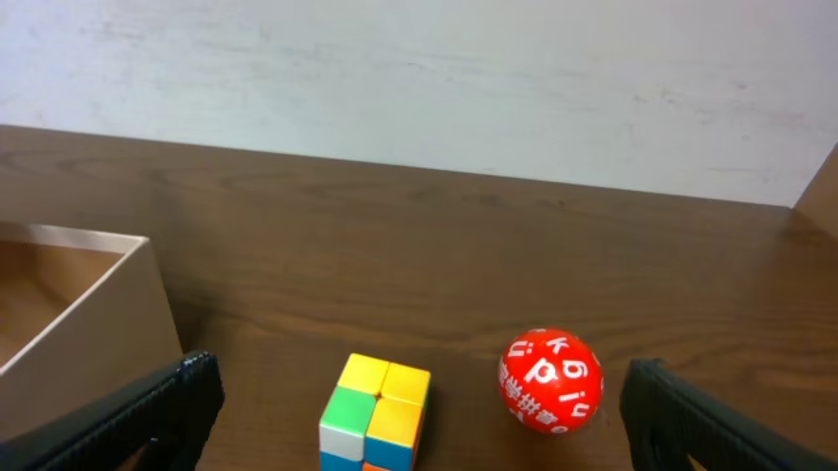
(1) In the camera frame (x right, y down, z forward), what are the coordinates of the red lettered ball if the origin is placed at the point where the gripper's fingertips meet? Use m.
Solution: (0.078, 0.049, 0.146)
